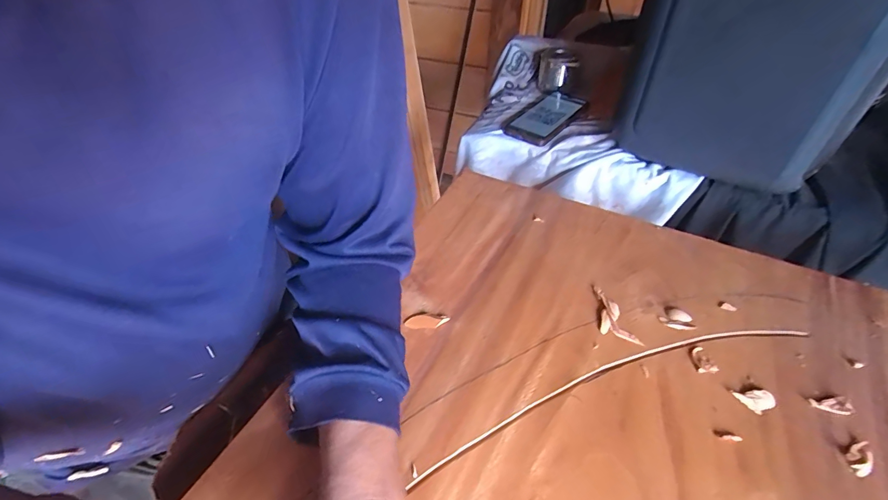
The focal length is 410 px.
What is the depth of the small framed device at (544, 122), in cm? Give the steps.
Opposite edges: (503, 131), (585, 102)
Real span ~ 14.9 cm
Span in pixels = sqrt((585 - 503)**2 + (131 - 102)**2) = 87 px
Distance from the camera = focal length * real span / span in pixels = 410 * 14.9 / 87 = 70.2 cm
